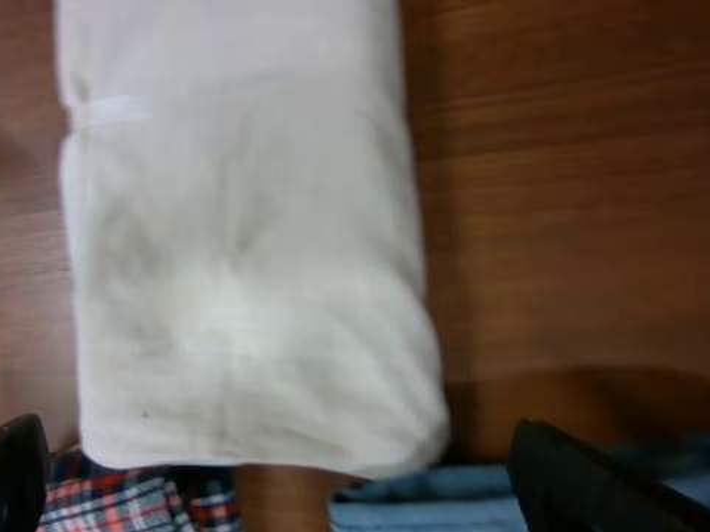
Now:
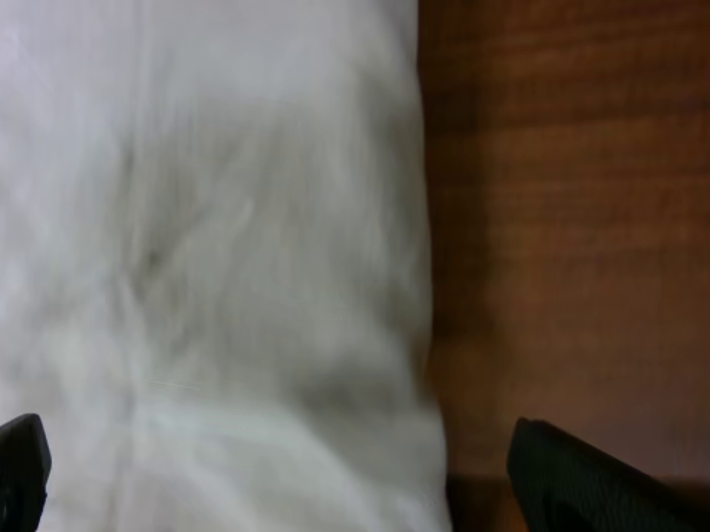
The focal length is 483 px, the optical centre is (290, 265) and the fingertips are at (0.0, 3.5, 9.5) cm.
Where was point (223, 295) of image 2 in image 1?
[292, 264]
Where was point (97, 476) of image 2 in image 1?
[207, 396]
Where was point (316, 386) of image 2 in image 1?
[357, 316]
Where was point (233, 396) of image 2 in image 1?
[302, 330]
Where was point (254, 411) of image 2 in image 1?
[316, 338]
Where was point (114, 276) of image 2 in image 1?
[215, 257]
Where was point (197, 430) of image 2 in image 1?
[278, 357]
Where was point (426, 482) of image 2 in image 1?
[430, 376]
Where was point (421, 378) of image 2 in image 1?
[423, 310]
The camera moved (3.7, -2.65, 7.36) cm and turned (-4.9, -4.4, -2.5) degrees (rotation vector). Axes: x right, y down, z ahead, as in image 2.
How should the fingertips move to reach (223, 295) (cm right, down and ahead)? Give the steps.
Same point in image 1: (292, 264)
Lens distortion: small
With the camera's turn undone = (292, 264) rotated by (4.9, 4.4, 2.5) degrees = (330, 223)
Disparity in x = 330 - 223 = 107 px
Pixels from centre = 330 - 290 = 40 px
Depth = (focal length · move right - pixels from centre · move ahead) / disparity = (483 · 3.7 - 40 · 7.36) / 107 = (1787.1 - 294.4) / 107 = 1492.7 / 107 = 14.0 cm
Right of the camera = (x - centre x) · depth / focal length = (223 - 290) · 14.0 / 483 = -1.9 cm
Down from the camera = (y - centre y) · depth / focal length = (295 - 265) · 14.0 / 483 = 0.9 cm
From the fingertips = (right, down, depth) - fingertips = (-1.9, 0.9, 14.0) - (0.0, 3.5, 9.5) = (-1.9, -2.6, 4.5) cm
Would closing now pinch that exact spot? no
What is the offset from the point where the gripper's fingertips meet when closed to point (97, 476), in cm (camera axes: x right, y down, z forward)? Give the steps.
Same point in image 1: (207, 396)
Lens distortion: small
With the camera's turn undone = (207, 396) rotated by (4.9, 4.4, 2.5) degrees = (241, 349)
Disparity in x = 241 - 97 = 144 px
Pixels from centre = 241 - 290 = -49 px
Depth = (focal length · move right - pixels from centre · move ahead) / disparity = (483 · 3.7 - (-49) · 7.36) / 144 = (1787.1 - (-360.64)) / 144 = 2147.74 / 144 = 14.9 cm
Right of the camera = (x - centre x) · depth / focal length = (97 - 290) · 14.9 / 483 = -6.0 cm
Down from the camera = (y - centre y) · depth / focal length = (476 - 265) · 14.9 / 483 = 6.5 cm
From the fingertips = (right, down, depth) - fingertips = (-6.0, 6.5, 14.9) - (0.0, 3.5, 9.5) = (-6.0, 3.0, 5.4) cm
Would closing now pinch that exact spot? no
